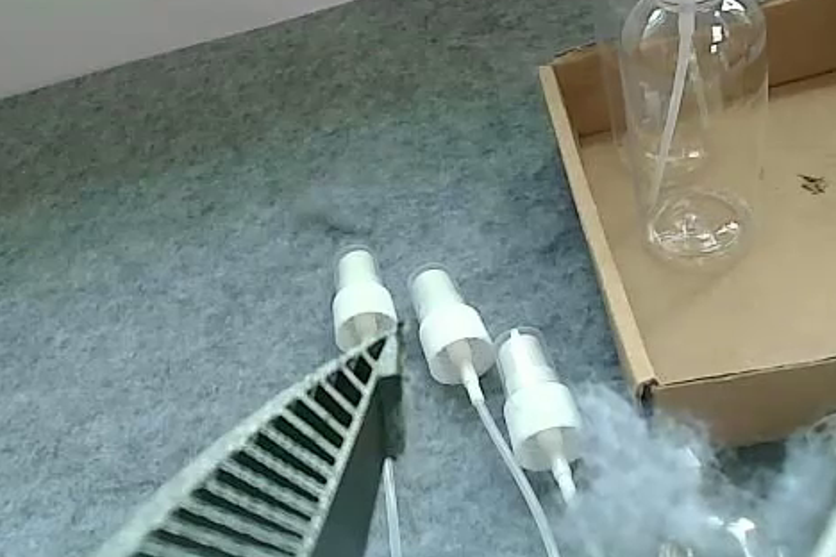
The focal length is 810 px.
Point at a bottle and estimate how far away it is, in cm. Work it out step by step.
Position in the image: (693, 61)
Opposite edges: (623, 41), (766, 35)
Apparent size = sqrt((766 - 623)^2 + (41 - 35)^2) = 143 px
Physical size: about 3.8 cm
Depth = focal length * physical size / apparent size = 810 * 3.8 / 143 = 21.5 cm
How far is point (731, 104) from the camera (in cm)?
22.6
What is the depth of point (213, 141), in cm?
40.5
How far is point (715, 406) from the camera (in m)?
0.209
